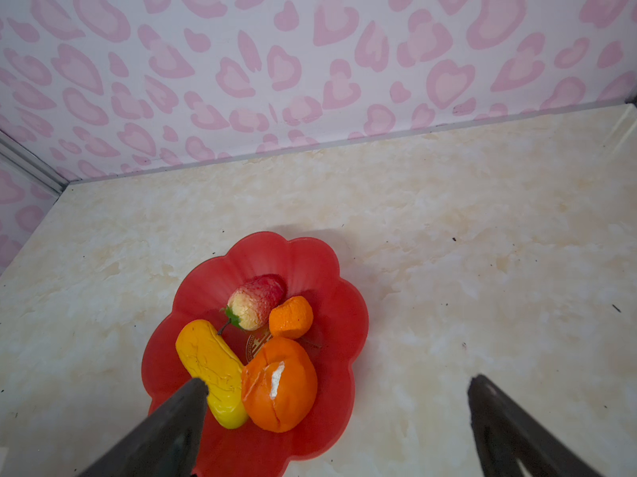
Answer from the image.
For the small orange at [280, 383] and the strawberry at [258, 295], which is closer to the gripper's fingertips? the small orange
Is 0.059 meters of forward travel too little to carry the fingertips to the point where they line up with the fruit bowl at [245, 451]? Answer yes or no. yes
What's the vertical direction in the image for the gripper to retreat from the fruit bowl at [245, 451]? up
